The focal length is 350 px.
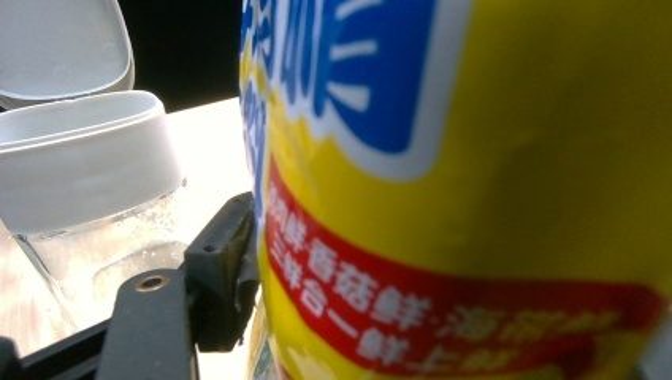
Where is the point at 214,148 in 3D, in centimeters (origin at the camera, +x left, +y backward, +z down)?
(13.8, -39.3, -4.8)

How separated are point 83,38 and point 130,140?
10.2cm

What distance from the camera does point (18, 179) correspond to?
0.416 ft

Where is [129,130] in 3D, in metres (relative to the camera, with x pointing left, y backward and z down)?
(0.084, -0.139, -0.024)

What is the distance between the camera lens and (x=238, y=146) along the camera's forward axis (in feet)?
1.296

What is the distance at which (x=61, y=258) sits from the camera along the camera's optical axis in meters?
0.149

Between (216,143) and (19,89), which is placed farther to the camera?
(216,143)

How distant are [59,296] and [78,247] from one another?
0.035 metres

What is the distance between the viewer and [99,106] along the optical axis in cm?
18.3

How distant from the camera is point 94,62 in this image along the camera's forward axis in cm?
19.6

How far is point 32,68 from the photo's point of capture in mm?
186

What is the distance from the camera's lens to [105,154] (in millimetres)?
136

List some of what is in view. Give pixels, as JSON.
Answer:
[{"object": "pouch", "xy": [476, 197]}]

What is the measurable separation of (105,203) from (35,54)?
4.41 inches

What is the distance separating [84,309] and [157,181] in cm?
7.7

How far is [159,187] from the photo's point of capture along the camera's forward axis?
6.15 inches

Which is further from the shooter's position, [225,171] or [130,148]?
[225,171]
